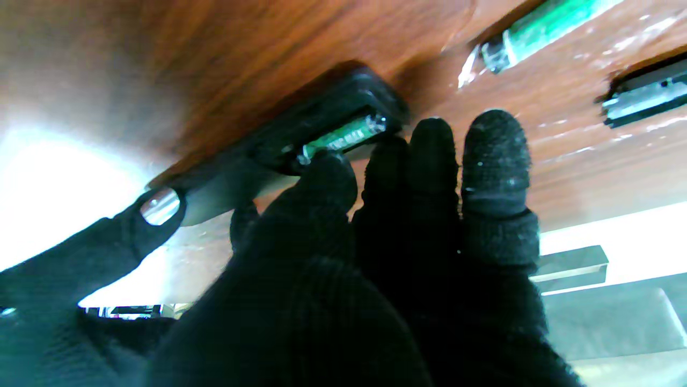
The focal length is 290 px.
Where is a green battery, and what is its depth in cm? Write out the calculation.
Pixel: (358, 130)
Edge pixels: (298, 160), (384, 117)
Size in pixels = sqrt((384 - 298)^2 + (160 - 117)^2) = 96 px
Real size: about 4.0 cm
Depth = focal length * real size / size in pixels = 290 * 4.0 / 96 = 12.1 cm
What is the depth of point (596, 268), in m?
0.40
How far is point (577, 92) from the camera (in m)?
0.12
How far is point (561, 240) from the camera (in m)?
0.43
